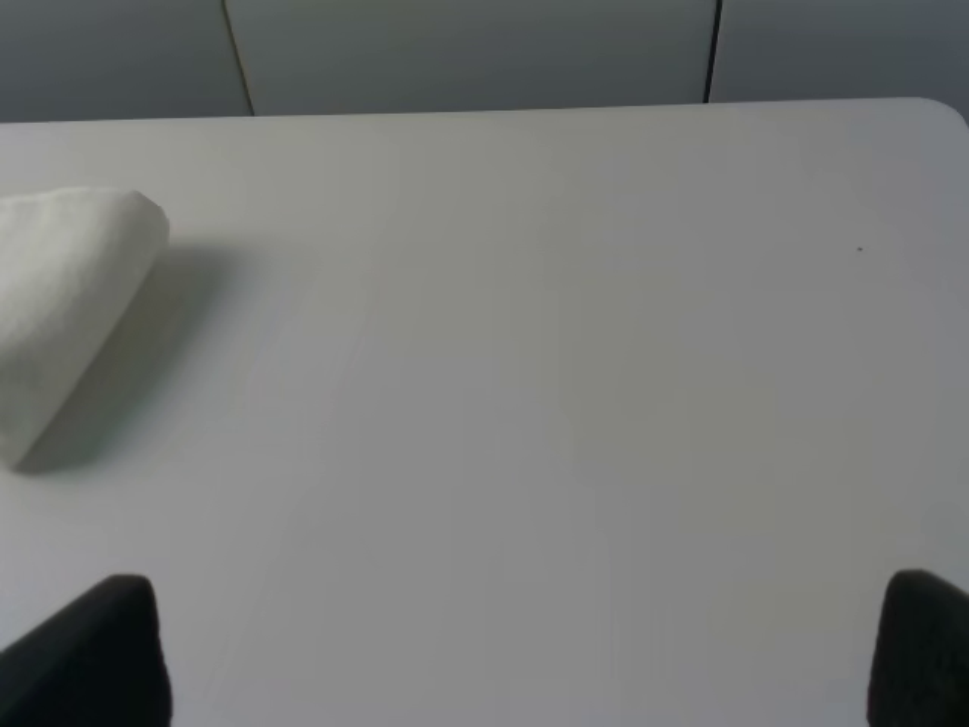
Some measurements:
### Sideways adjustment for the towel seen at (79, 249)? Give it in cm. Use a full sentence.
The horizontal offset in the image from the tool tip to the towel seen at (79, 249) is 21.4cm left.

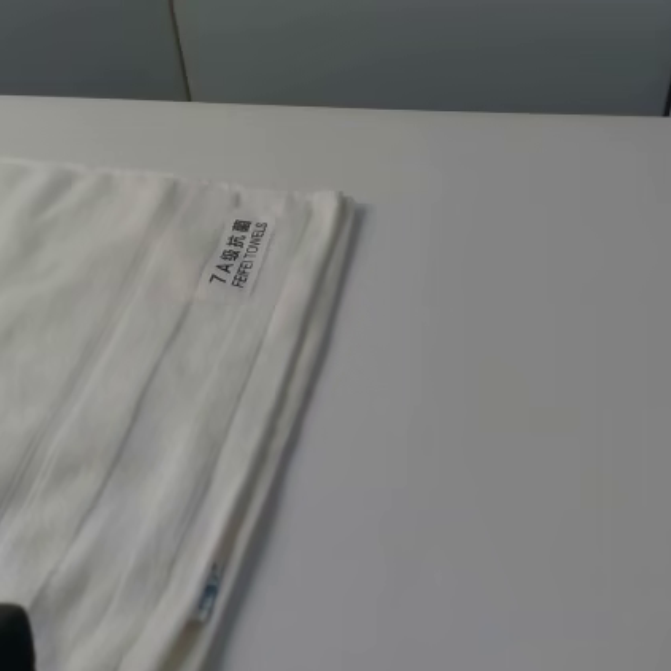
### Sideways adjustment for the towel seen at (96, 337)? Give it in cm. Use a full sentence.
The horizontal offset in the image from the tool tip to the towel seen at (96, 337) is 15.0cm left.

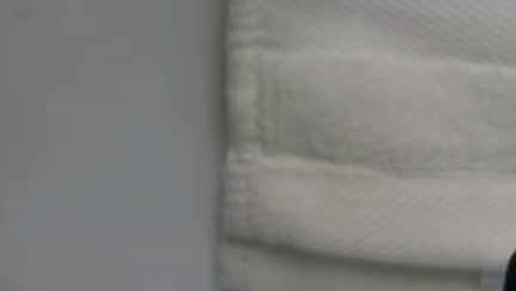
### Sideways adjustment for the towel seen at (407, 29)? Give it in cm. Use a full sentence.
The horizontal offset in the image from the tool tip to the towel seen at (407, 29) is 3.1cm right.

